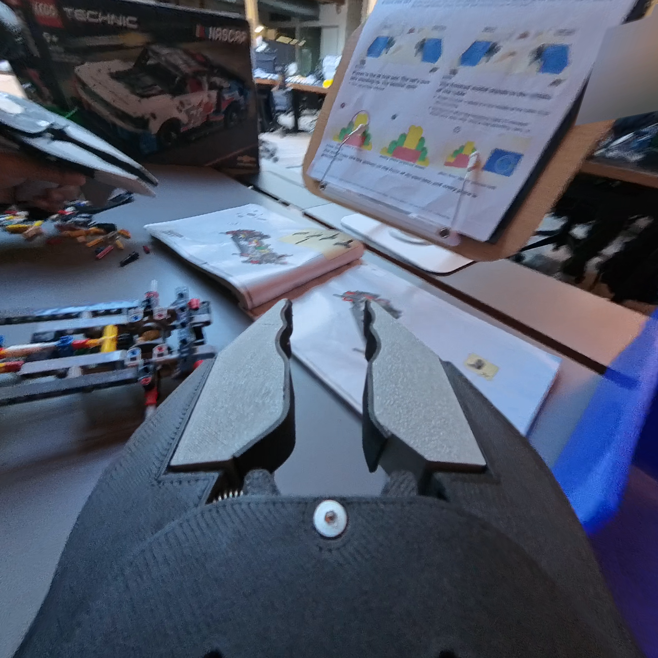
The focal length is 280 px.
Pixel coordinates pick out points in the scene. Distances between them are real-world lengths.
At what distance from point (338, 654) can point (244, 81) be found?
81.7 centimetres

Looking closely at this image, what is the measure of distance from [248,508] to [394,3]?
21.77 inches

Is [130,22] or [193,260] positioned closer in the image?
[193,260]

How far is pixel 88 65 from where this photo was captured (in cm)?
54.1

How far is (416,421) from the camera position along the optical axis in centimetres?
7.3

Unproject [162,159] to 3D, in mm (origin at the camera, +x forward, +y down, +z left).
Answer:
(663, -407, 399)

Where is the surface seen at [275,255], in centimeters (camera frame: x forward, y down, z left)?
(34.1, -9.1, 6.6)

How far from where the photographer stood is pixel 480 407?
77 mm

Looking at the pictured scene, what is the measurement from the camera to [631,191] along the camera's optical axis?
110.3 cm

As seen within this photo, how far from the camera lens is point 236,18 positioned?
0.527 metres

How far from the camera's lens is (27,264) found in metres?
0.322

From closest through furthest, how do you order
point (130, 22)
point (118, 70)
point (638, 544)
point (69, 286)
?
point (638, 544) < point (69, 286) < point (130, 22) < point (118, 70)

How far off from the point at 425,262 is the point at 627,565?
0.347 metres

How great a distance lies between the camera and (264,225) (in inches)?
17.20

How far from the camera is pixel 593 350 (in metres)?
0.297

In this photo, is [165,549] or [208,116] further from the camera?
[208,116]

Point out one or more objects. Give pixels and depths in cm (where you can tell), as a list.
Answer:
- blue bin [612,427]
- dark product box [149,82]: 57.1 cm
- wooden document stand [509,241]: 29.6 cm
- partly built brick chassis [107,341]: 19.0 cm

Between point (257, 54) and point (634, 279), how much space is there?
423.5cm
